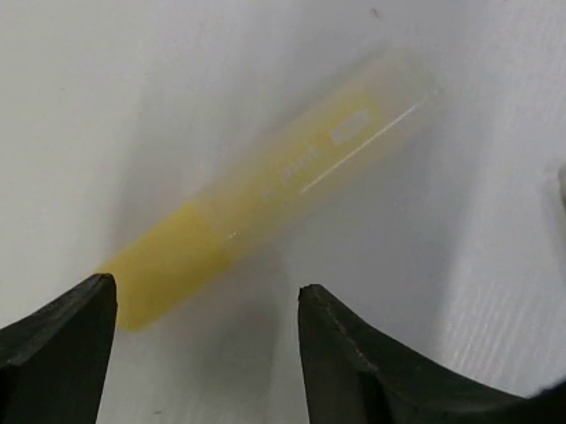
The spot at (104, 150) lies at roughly 7.0 in from the camera.
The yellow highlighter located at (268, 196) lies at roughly 6.8 in from the camera.
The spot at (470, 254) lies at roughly 6.5 in from the camera.
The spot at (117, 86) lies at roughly 7.0 in from the camera.
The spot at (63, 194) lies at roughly 7.1 in from the camera.
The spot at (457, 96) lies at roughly 6.6 in from the camera.
